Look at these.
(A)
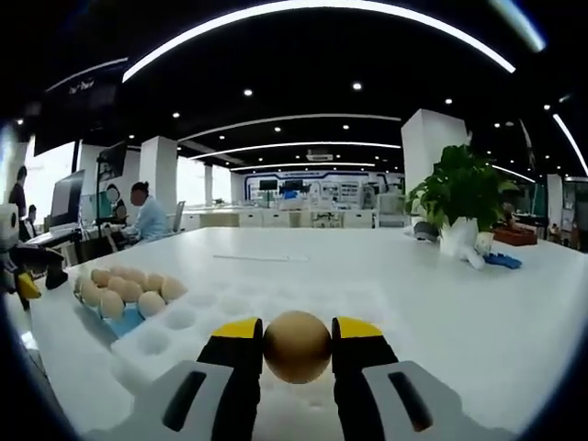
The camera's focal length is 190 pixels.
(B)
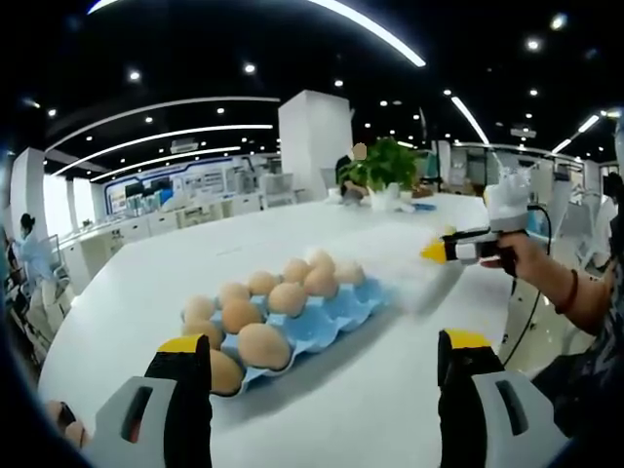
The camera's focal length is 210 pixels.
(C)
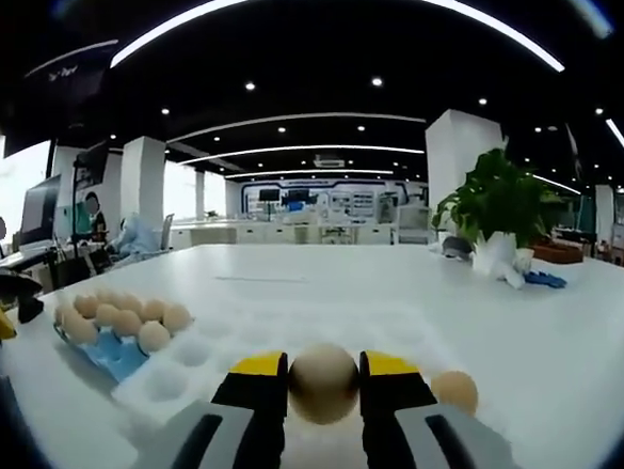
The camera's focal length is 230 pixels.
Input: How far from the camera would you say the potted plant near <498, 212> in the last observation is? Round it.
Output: 0.4 meters
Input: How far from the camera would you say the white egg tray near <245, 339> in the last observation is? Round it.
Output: 0.2 meters
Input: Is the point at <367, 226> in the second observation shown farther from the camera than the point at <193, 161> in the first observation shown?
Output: no
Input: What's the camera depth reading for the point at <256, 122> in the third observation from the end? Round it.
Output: 3.9 meters
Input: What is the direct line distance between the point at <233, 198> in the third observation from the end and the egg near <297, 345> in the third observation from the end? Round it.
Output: 6.3 meters
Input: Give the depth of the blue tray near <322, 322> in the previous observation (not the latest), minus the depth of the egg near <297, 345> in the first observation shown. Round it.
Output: 0.1 meters
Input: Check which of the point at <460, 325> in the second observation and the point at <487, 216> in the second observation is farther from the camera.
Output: the point at <487, 216> in the second observation
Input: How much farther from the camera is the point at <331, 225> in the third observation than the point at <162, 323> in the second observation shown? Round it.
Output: 2.8 meters
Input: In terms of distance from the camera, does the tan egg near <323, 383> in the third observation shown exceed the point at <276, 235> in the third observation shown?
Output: no
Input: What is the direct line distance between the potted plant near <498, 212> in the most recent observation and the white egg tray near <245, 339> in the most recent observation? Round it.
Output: 0.6 meters
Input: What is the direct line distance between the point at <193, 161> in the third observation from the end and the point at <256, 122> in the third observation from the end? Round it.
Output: 2.8 meters
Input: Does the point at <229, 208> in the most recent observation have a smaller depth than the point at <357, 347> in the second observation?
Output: no
